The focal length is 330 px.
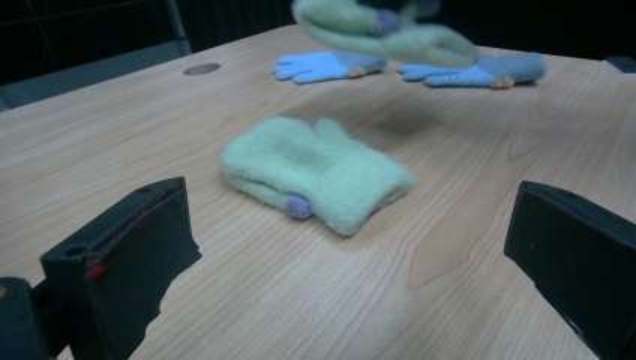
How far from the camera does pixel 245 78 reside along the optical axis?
396 millimetres

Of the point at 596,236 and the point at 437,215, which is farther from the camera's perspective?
the point at 437,215

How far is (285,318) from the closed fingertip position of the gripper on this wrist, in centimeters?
6.3

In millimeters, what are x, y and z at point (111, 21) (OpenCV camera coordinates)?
(-877, -674, 1371)

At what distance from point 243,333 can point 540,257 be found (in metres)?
0.113

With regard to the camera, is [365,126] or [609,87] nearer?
[365,126]

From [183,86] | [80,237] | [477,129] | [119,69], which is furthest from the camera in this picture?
[119,69]

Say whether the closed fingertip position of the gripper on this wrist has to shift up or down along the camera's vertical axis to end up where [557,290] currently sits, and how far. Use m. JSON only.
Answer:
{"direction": "down", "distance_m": 0.019}

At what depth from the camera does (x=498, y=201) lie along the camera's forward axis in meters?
0.188

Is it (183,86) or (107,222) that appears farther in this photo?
(183,86)

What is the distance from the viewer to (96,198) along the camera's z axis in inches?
8.73

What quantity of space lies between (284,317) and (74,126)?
0.317m

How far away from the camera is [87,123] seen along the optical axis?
32.9cm

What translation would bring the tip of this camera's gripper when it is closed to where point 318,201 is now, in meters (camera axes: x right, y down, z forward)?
(-0.009, 0.004, 0.065)

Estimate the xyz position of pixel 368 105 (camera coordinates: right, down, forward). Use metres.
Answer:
(0.047, -0.070, 0.305)

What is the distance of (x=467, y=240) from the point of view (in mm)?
167

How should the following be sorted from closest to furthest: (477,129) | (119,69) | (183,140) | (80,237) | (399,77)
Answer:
(80,237)
(477,129)
(183,140)
(399,77)
(119,69)

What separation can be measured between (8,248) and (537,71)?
0.427 m

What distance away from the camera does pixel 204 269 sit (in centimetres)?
16.5

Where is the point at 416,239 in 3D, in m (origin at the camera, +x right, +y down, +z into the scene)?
(0.051, 0.031, 0.171)

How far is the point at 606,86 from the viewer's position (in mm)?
300

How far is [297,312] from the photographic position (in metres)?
0.142

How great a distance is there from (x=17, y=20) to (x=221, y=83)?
1344 mm

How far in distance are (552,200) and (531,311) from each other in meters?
0.083

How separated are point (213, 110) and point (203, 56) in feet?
0.733

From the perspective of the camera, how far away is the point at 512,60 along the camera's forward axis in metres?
0.315

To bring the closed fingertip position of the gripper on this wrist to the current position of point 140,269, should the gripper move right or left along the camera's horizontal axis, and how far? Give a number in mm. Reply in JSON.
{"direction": "left", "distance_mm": 47}
